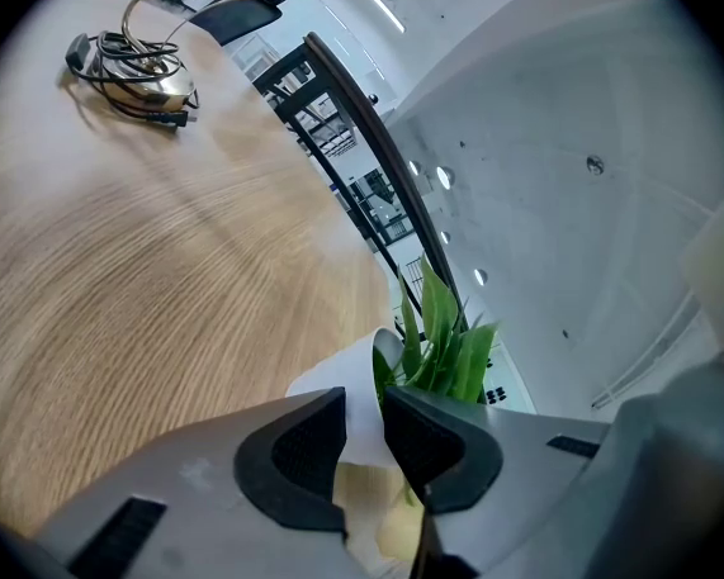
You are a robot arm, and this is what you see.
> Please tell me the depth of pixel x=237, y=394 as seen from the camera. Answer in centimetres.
11.2 cm
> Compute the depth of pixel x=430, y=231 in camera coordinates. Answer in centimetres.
77.0 cm
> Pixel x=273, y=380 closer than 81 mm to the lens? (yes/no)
No
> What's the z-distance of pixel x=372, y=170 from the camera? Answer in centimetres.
622.2 cm
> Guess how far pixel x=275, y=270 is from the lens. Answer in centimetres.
21.1 cm
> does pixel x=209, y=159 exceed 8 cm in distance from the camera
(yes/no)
Yes
